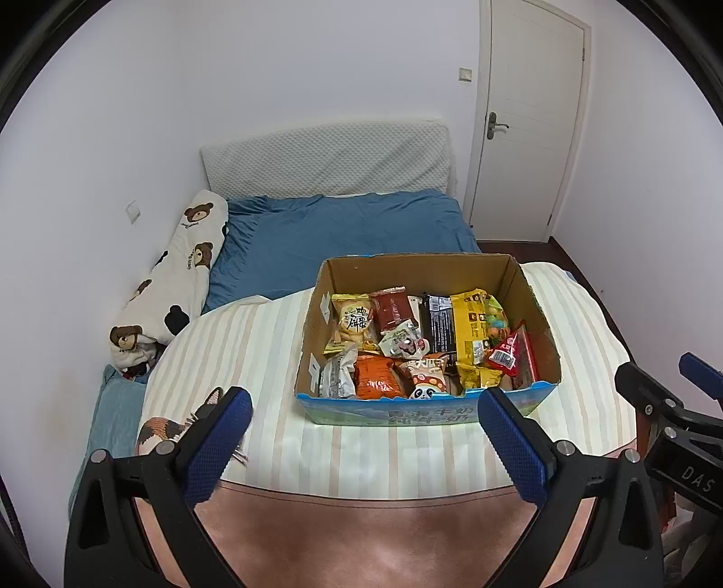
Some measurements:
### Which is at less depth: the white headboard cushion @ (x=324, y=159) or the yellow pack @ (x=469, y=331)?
the yellow pack

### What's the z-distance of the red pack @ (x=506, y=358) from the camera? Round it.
37 centimeters

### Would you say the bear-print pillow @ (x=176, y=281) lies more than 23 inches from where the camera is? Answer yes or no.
yes

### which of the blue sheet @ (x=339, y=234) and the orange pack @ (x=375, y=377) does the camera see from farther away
the blue sheet

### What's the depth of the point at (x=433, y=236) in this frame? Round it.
124 centimeters

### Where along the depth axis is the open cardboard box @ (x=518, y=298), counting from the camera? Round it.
41 centimeters

